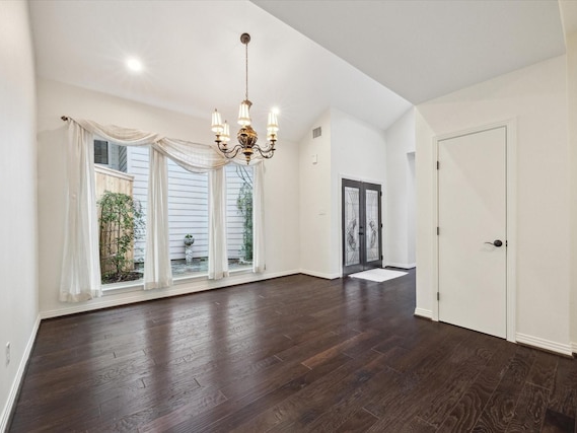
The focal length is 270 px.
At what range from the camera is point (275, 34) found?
3.78 metres

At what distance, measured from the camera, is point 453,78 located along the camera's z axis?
2.66 metres

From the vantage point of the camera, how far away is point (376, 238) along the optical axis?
6.67 m

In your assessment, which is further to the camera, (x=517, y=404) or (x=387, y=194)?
(x=387, y=194)

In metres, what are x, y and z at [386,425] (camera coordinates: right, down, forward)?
(0.58, 1.23, 1.56)

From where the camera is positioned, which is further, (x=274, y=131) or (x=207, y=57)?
(x=207, y=57)

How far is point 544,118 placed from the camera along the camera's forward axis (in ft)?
7.80

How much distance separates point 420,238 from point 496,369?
1531 mm

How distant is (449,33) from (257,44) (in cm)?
267

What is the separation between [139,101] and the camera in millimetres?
4170

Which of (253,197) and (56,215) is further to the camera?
(253,197)

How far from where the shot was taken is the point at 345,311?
3.53 m

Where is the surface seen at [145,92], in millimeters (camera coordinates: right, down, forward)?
(-2117, -1841, 4079)

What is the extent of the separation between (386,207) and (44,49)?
679 centimetres

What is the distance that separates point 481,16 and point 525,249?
2069 millimetres

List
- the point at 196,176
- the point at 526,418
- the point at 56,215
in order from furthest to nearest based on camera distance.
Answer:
1. the point at 196,176
2. the point at 56,215
3. the point at 526,418

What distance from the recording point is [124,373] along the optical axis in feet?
7.24

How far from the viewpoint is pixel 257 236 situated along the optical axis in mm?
5371

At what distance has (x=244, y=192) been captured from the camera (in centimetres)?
565

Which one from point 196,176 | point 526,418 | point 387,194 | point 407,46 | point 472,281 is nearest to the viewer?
point 526,418

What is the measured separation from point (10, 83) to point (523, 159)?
171 inches

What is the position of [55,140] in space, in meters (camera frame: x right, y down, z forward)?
(-2.95, -0.97, 3.52)

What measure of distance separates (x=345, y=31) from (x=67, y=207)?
379 centimetres
